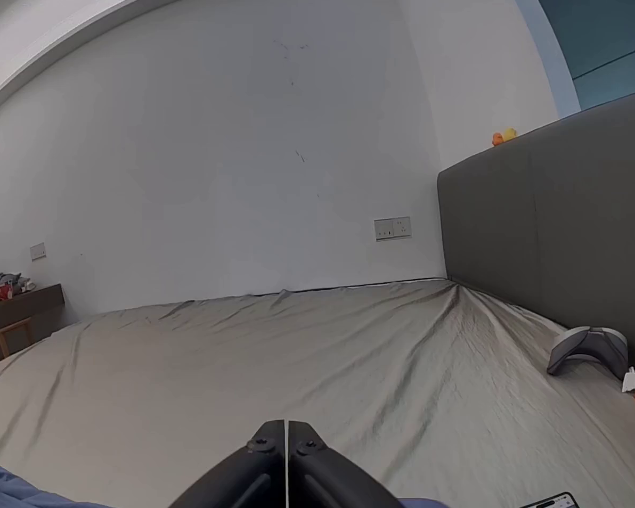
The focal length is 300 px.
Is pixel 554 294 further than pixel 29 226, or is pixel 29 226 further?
pixel 29 226

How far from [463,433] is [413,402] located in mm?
110

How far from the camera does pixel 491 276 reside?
3.157 feet

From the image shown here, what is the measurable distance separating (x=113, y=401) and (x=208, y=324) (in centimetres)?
54.3

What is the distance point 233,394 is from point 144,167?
4.523 ft

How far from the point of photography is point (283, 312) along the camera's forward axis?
107.5 cm

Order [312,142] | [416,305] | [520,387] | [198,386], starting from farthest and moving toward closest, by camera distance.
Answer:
[312,142] → [416,305] → [198,386] → [520,387]

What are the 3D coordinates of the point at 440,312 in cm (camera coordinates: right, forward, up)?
(37.7, 86.1, -16.8)

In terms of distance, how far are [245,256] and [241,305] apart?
0.919 feet

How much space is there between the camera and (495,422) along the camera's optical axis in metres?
0.349

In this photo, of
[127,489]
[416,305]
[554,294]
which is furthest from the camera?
[416,305]

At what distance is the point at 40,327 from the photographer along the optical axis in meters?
1.366

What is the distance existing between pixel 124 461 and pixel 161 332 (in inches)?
28.28

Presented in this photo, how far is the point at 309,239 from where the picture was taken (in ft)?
4.719

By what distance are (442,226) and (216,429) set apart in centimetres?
130.4

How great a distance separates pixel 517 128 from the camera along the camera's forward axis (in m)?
0.774

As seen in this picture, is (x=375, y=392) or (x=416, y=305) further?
(x=416, y=305)

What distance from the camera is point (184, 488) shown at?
27.9cm

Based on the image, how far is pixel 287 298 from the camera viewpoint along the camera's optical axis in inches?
51.56

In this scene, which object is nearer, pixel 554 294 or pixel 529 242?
pixel 554 294

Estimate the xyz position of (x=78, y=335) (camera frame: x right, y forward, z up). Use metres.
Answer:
(-1.060, 1.025, -0.332)

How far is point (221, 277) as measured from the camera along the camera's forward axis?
1453mm

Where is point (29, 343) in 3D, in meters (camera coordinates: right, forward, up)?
(-1.762, 1.219, -0.481)
